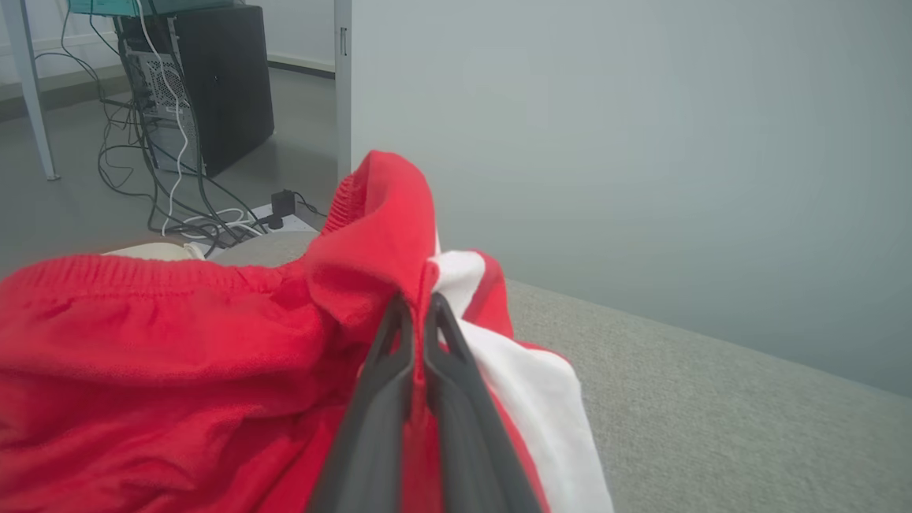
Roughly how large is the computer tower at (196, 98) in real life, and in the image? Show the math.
Physical size ~ 45.1 cm
Edge pixels: (187, 11), (204, 173)
Apparent size = sqrt((204 - 187)**2 + (173 - 11)**2) = 163 px
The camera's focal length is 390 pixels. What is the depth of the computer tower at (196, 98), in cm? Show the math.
Distance = focal length * physical size / apparent size = 390 * 45.1 / 163 = 107.9 cm
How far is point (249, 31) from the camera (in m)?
1.283
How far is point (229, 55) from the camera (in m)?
1.205
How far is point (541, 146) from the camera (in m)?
0.524
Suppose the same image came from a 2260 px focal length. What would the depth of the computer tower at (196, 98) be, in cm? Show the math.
Distance = focal length * physical size / apparent size = 2260 * 45.1 / 163 = 625.3 cm
